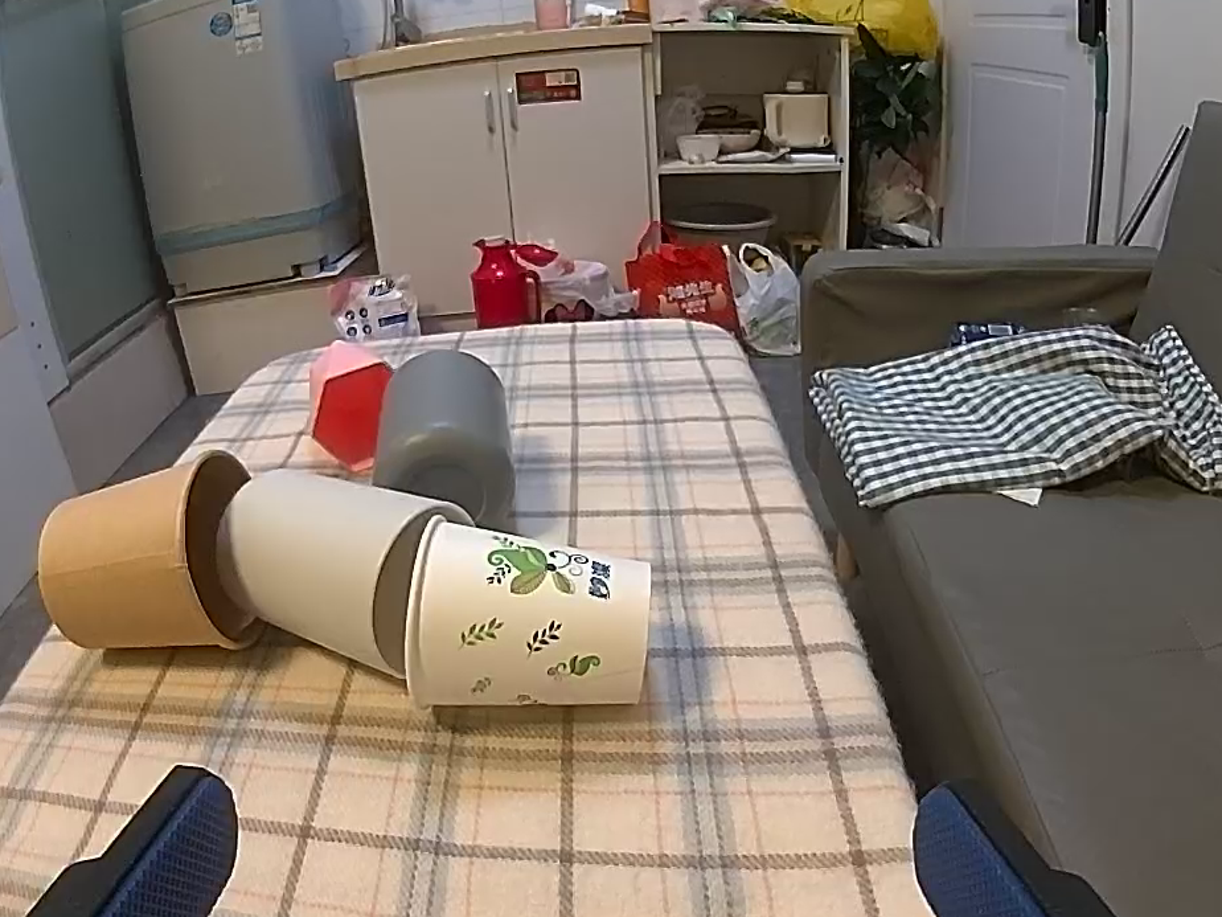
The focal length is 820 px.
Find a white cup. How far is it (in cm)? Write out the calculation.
Location: (509, 617)
Edges: (408, 613), (649, 622)
Span in the image = sqrt((649 - 408)^2 + (622 - 613)^2) = 241 px
Real span: about 8.0 cm
Depth = focal length * real span / span in the image = 820 * 8.0 / 241 = 27.2 cm
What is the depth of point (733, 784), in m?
0.267
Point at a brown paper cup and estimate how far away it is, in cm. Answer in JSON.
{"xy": [127, 557], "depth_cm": 29.6}
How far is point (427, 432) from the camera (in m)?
0.368
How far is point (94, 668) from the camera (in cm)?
33.3
